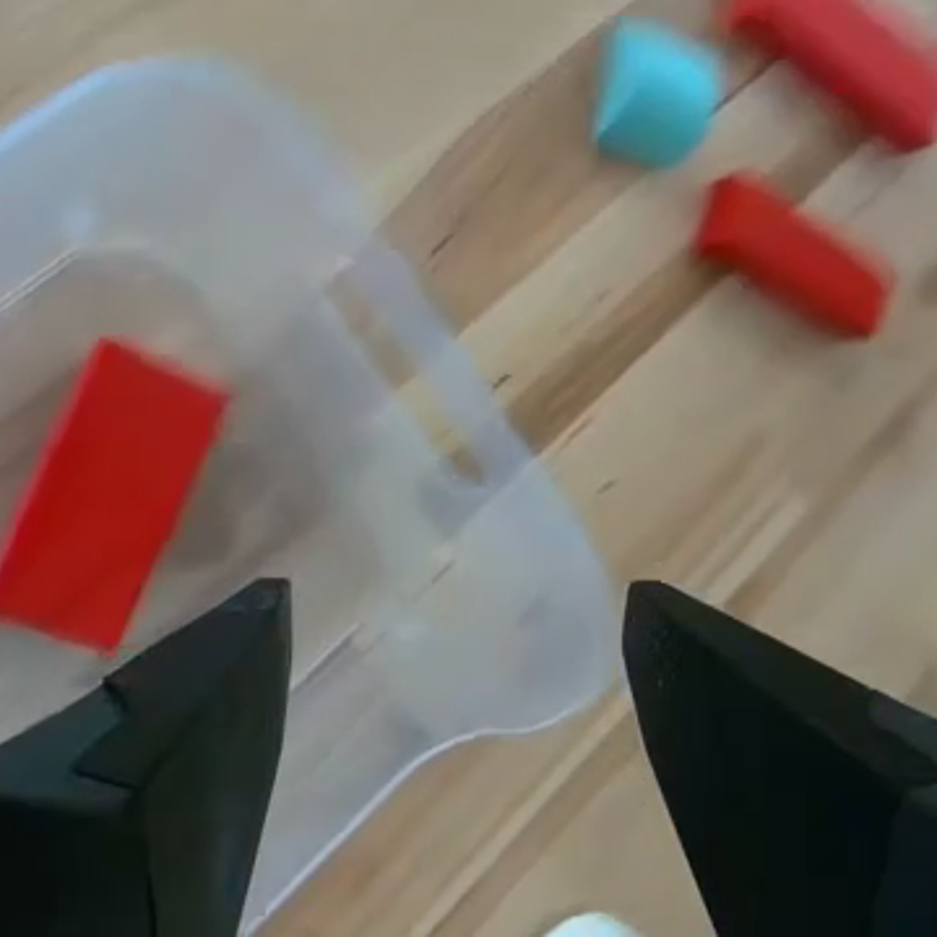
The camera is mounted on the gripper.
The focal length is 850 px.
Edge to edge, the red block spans three centimetres.
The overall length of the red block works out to six centimetres.
